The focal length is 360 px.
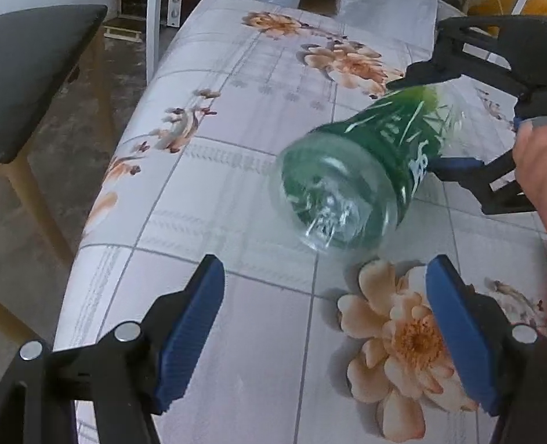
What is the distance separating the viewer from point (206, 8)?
1.440ft

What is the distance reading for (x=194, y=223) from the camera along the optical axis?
0.658 feet

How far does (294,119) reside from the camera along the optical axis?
28.1cm

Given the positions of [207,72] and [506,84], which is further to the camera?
[207,72]

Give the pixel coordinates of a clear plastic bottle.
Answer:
[362, 167]

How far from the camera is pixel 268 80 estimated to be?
0.313 metres

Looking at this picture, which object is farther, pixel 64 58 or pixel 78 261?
pixel 64 58

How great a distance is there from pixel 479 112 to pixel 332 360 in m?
0.353

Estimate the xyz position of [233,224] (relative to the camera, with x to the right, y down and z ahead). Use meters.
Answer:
(-0.023, 0.002, 0.205)

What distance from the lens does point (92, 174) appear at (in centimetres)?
84.5

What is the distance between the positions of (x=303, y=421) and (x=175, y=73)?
297 mm

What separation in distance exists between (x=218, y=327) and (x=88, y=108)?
1069mm

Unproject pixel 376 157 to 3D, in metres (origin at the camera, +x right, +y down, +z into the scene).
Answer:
(0.047, -0.029, 0.156)

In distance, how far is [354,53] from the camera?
39.3 cm

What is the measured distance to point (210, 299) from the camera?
0.102 m

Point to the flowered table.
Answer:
[217,190]

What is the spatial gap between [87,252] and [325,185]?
140mm

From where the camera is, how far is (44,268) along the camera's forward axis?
0.677 meters

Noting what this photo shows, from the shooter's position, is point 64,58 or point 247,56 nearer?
point 247,56
